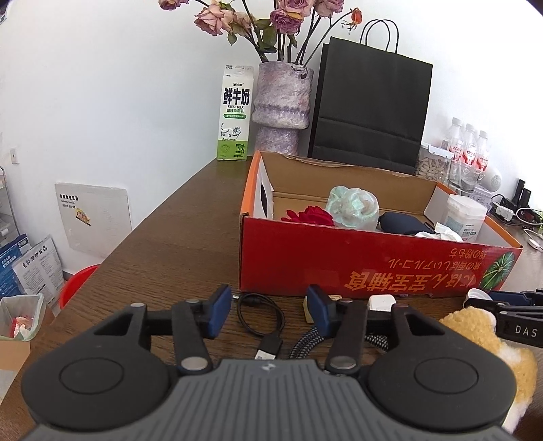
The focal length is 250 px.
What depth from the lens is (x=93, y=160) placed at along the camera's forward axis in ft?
2.35

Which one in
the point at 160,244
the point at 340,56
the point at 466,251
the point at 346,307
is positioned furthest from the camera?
the point at 340,56

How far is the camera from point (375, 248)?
17.7cm

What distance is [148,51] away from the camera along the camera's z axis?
54.5 centimetres

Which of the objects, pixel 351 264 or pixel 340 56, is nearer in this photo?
pixel 351 264

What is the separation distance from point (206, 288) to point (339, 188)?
0.605ft

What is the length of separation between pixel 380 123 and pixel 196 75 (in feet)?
1.60

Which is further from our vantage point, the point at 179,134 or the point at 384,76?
the point at 179,134

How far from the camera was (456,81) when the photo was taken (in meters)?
0.49

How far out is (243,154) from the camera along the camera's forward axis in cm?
58.4

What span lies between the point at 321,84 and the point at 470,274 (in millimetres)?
484

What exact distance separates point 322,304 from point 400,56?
59.1cm

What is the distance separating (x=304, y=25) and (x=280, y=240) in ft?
1.90

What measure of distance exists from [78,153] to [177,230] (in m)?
0.78

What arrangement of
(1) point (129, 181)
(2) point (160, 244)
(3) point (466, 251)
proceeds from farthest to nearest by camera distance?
(1) point (129, 181), (2) point (160, 244), (3) point (466, 251)

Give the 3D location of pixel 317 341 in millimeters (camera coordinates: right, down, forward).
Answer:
(31, 75, 152)

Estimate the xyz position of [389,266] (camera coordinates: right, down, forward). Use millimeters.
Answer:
(96, 32, 187)

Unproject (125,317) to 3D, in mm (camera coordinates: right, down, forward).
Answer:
(-55, 35, 82)

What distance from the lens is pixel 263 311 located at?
0.19 m

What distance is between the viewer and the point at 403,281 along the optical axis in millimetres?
196

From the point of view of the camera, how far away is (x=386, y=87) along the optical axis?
458 millimetres

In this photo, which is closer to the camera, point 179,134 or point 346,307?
point 346,307

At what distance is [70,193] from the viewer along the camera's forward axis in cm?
78.3
